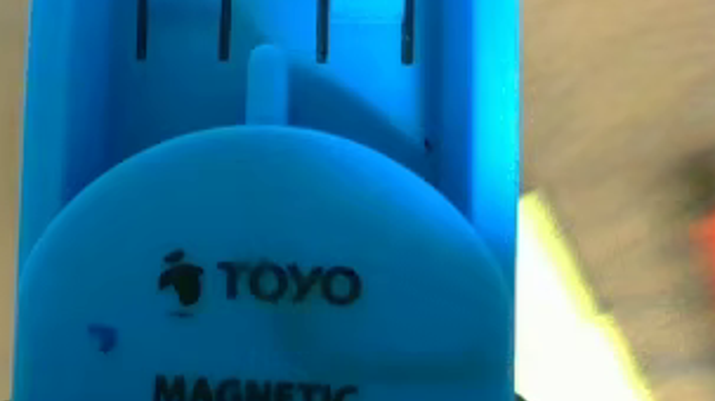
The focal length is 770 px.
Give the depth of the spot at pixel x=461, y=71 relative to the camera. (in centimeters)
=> 8.7
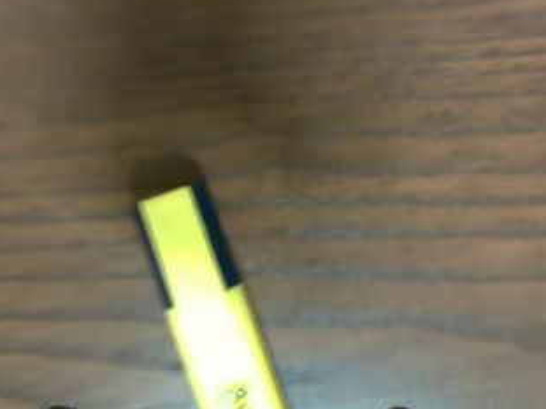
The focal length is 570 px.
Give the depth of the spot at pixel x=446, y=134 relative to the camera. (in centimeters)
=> 18.4
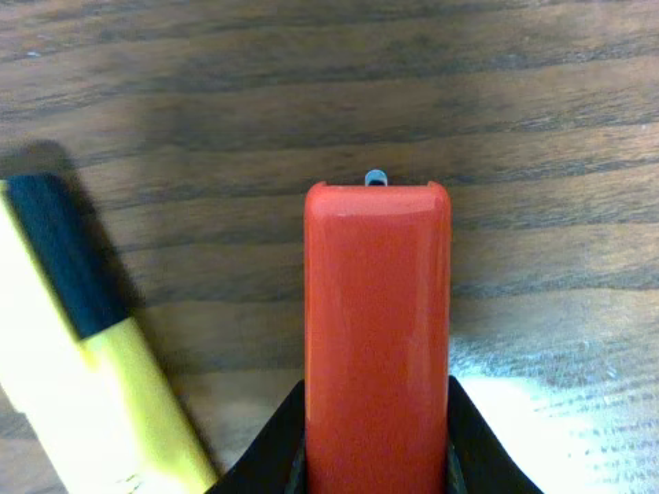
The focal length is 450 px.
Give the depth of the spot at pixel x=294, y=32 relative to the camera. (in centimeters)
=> 8.8
